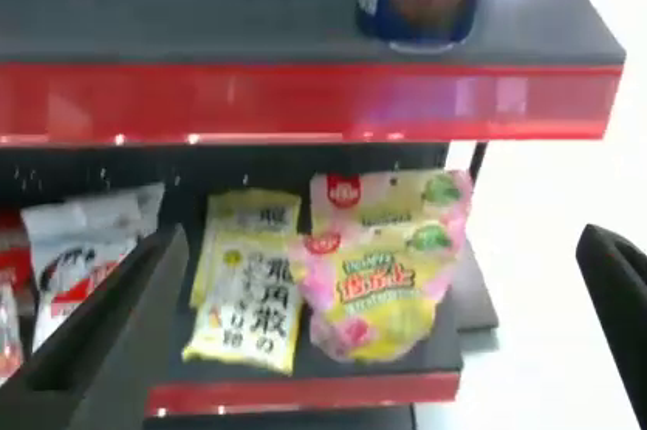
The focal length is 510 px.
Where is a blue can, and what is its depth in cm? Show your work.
Pixel: (415, 14)
Edges: (358, 16), (474, 16)
Size in the image = 474 − 358 = 116 px
Real size ≈ 5.8 cm
Distance = focal length × real size ÷ size in the image = 510 × 5.8 ÷ 116 = 25.5 cm
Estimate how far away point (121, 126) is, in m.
0.26
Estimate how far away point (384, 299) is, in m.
0.55
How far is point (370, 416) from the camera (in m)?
1.03
